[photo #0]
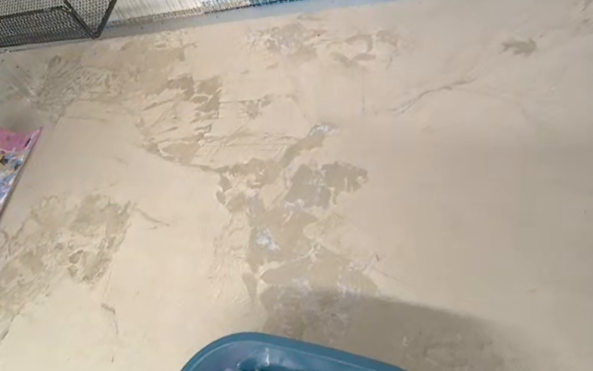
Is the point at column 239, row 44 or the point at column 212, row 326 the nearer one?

The point at column 212, row 326 is closest.

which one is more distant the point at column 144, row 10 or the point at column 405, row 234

the point at column 144, row 10

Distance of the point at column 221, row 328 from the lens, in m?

The depth is 0.379m.

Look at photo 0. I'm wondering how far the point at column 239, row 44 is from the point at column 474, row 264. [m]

approx 0.316m

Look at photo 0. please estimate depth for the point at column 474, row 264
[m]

I'd say 0.351m.

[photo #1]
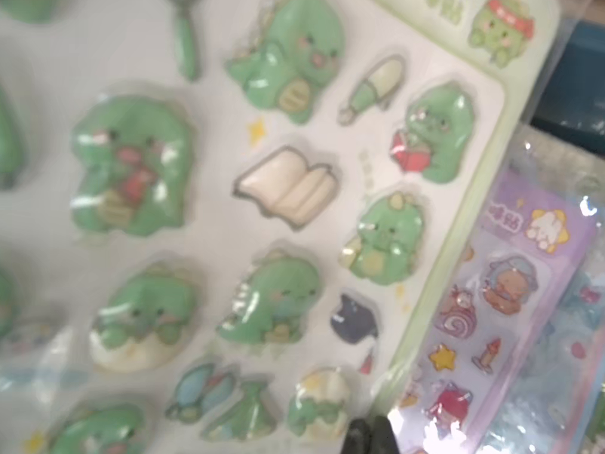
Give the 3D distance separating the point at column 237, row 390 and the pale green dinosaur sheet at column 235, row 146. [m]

Approximately 0.043m.

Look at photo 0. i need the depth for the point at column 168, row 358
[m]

That's 0.380m.

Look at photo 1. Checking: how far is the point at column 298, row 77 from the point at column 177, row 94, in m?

approx 0.018m

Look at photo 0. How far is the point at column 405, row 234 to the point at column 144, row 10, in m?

Straight line: 0.452m.

